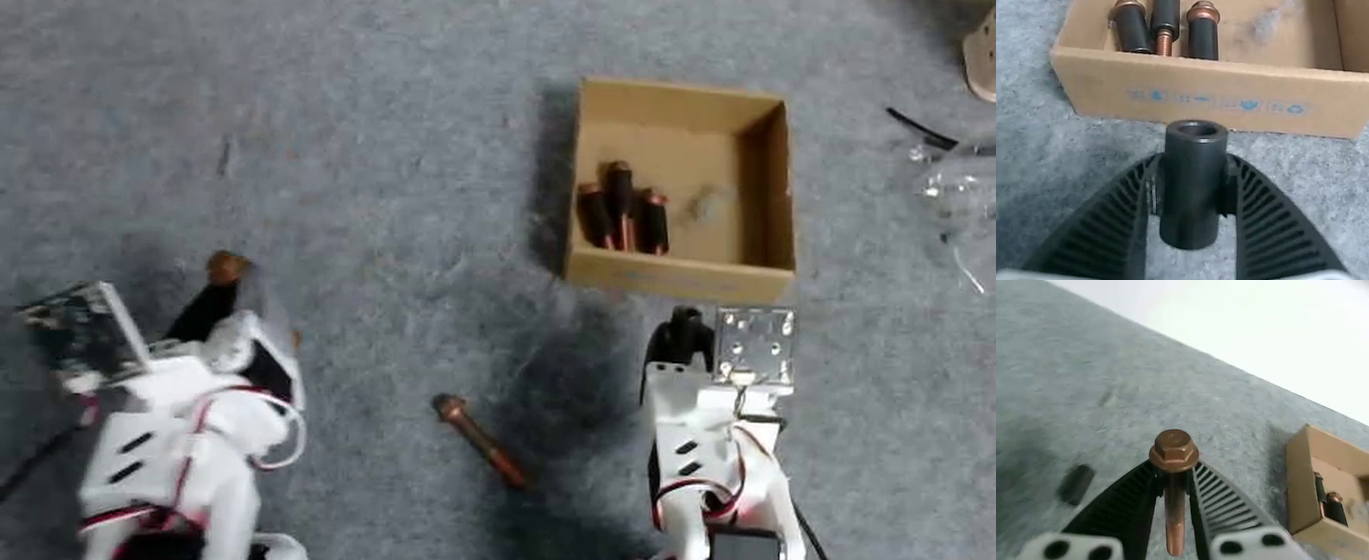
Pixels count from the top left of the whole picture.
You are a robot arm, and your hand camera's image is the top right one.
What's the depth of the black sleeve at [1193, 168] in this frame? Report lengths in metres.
Around 0.114 m.
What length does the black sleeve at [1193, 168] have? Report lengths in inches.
1.6 in or so.
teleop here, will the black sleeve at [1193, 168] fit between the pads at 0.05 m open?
Yes.
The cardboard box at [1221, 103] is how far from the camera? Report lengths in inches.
I'd estimate 7.3 in.
